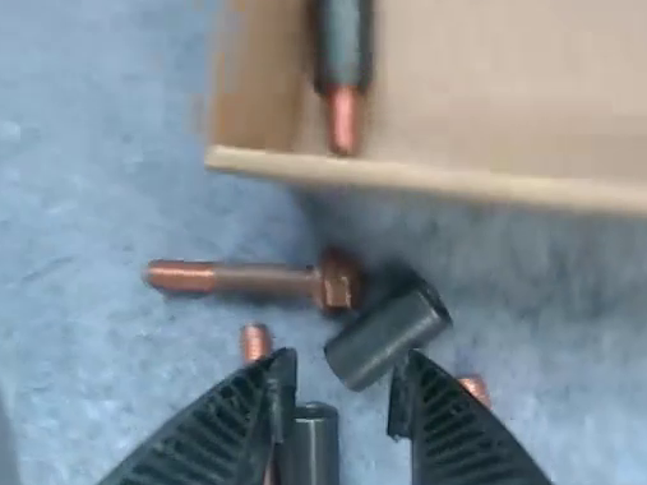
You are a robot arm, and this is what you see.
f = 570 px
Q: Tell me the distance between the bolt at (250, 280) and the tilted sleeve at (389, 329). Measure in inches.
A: 1.9
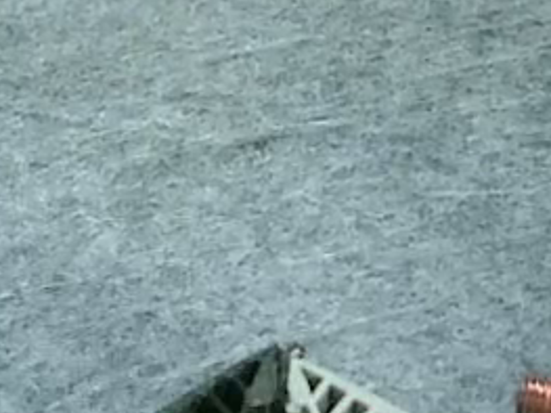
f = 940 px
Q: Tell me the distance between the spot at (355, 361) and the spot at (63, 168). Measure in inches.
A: 3.2
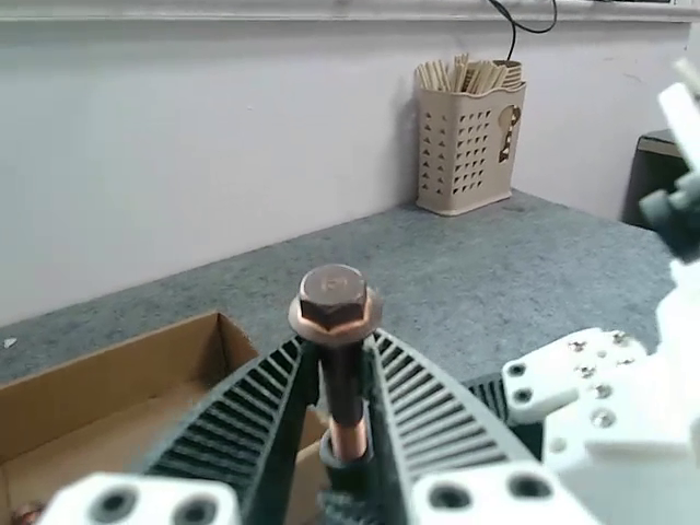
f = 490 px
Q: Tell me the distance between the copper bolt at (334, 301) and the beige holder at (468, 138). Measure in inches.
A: 21.9
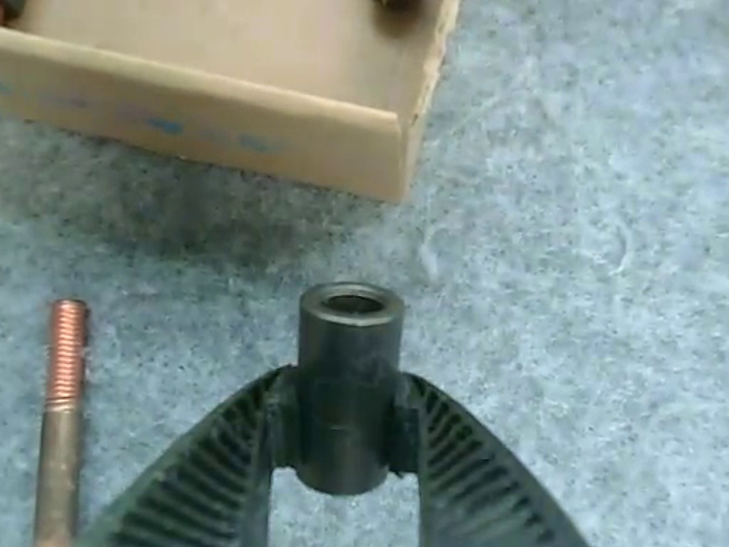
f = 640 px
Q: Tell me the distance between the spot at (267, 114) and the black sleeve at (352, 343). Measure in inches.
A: 2.3
